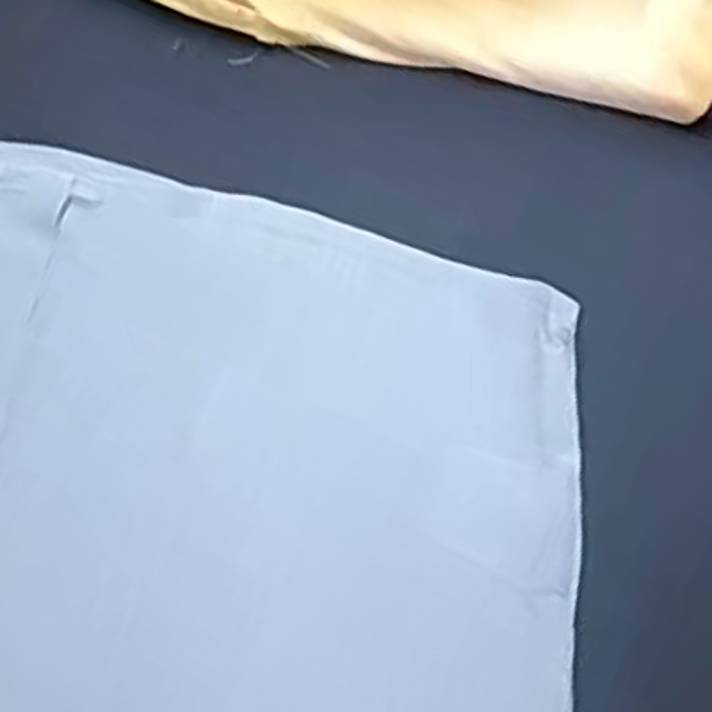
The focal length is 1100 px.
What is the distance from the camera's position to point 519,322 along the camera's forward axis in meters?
0.43

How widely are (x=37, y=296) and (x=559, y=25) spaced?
0.25m

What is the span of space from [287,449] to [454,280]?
9.5 cm

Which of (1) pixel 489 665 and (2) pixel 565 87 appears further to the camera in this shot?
(2) pixel 565 87

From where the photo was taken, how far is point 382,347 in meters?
0.44

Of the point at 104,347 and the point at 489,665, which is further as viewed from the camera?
the point at 104,347

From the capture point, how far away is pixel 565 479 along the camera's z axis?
1.372ft

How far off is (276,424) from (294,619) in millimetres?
74

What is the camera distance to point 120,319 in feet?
1.50

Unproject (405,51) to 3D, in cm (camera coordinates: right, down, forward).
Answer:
(2.2, -13.3, 47.6)

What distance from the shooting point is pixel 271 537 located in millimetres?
432

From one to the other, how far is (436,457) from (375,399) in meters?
0.03

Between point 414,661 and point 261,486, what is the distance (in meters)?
0.09

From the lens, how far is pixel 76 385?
17.71 inches

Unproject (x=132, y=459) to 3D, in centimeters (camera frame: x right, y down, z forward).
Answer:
(-8.8, 4.0, 44.2)

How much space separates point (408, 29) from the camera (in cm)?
46.8

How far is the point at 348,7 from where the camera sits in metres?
0.47

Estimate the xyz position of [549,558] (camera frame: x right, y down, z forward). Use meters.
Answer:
(0.072, 0.075, 0.412)

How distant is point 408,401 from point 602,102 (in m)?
0.16

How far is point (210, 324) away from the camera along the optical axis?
45.4cm
